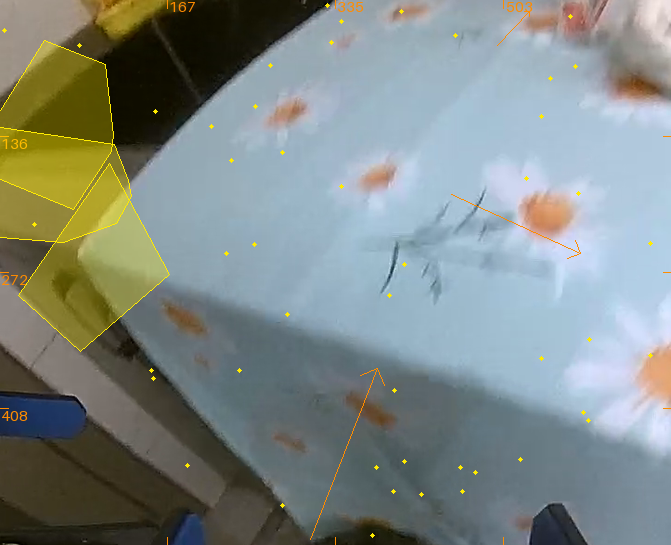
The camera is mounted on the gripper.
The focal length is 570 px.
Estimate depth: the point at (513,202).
0.200 m
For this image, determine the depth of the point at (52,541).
0.122 m
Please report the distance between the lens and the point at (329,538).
0.465 m
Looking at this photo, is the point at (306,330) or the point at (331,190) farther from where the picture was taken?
the point at (331,190)
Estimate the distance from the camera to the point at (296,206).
0.246 m
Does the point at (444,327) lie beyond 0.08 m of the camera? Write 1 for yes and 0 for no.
1
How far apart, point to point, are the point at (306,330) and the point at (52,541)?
0.109 m
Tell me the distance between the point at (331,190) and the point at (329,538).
0.348 m
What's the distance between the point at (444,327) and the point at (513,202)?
0.060 m
